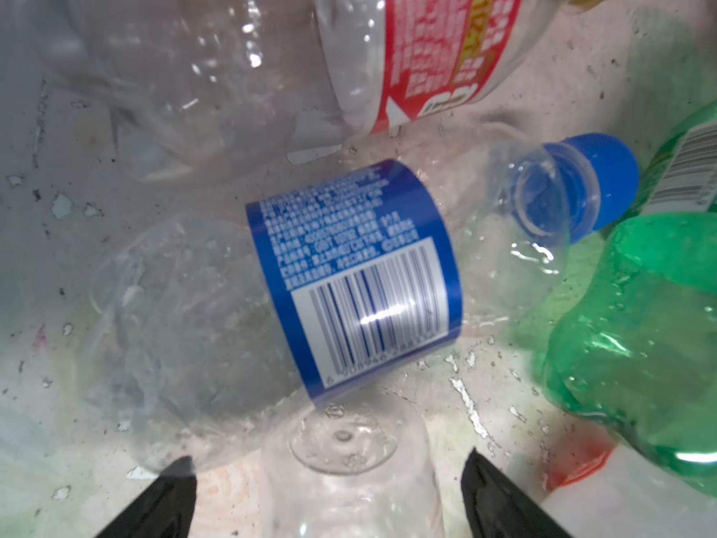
relative depth the point at column 147, row 197 wrt the blue-labelled bottle seen at column 356, row 279: 4.1 cm
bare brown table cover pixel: not in this picture
